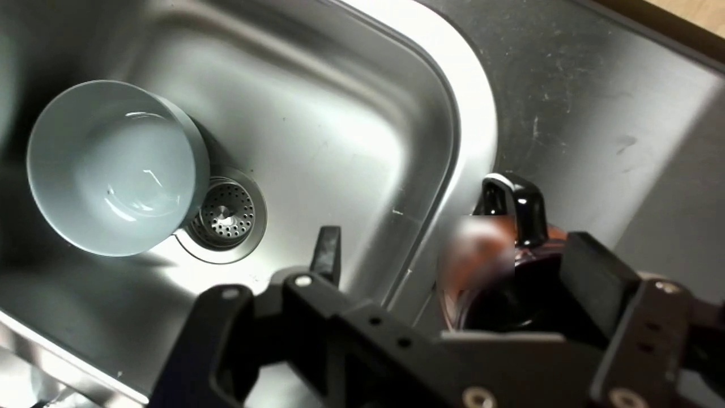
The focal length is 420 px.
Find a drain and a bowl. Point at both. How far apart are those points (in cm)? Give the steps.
Drain: at (220, 237), depth ≈ 49.3 cm
Bowl: at (119, 156), depth ≈ 48.6 cm
Gap across the image ≈ 14.9 cm
Depth gap = 49.3 - 48.6 = 0.7 cm
Straight-line distance = √(gap across the image² + depth gap²) = √(14.9² + 0.7²) = 14.9 cm
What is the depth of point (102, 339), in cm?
40.3
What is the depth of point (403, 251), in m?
0.425
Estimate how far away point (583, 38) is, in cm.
28.2
